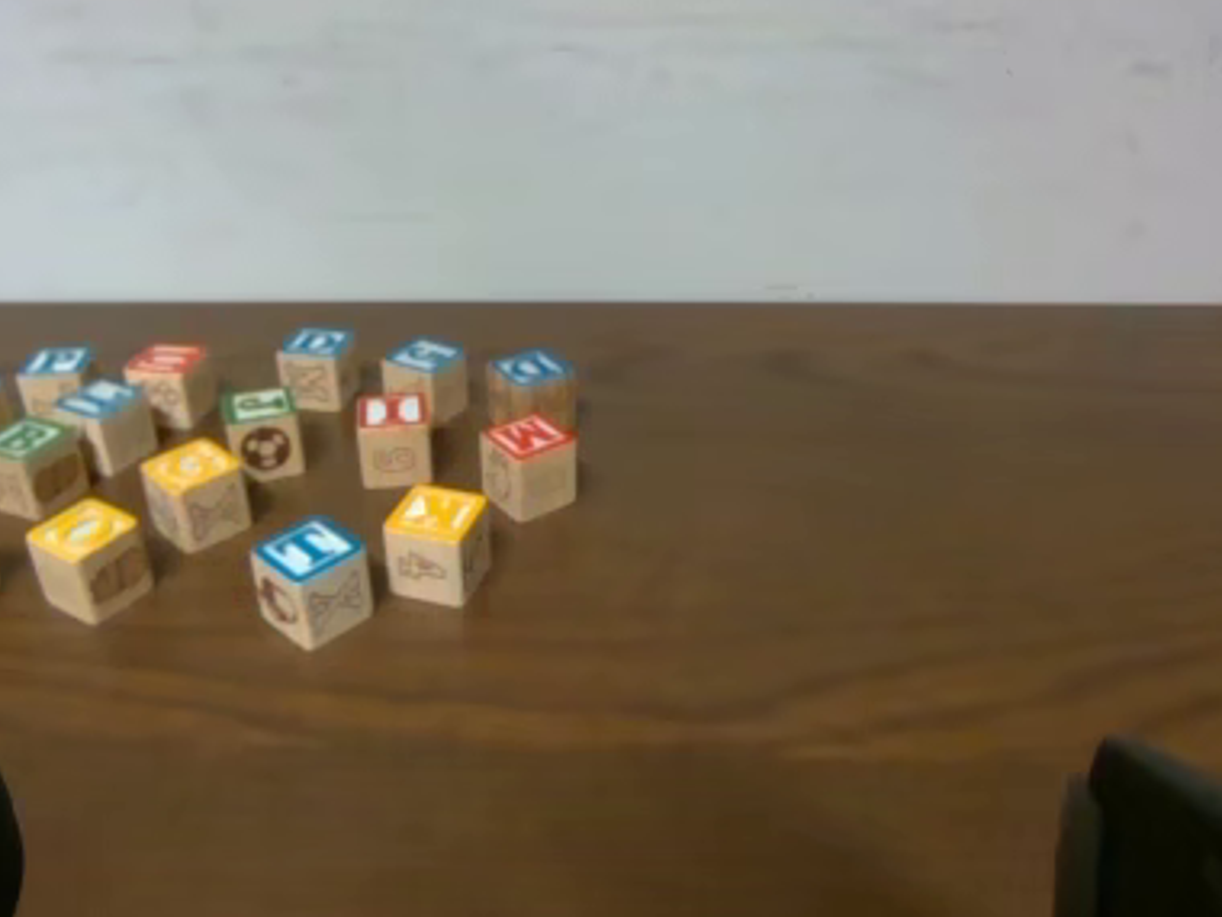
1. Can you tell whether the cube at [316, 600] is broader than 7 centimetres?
No.
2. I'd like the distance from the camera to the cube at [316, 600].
35.3 centimetres.
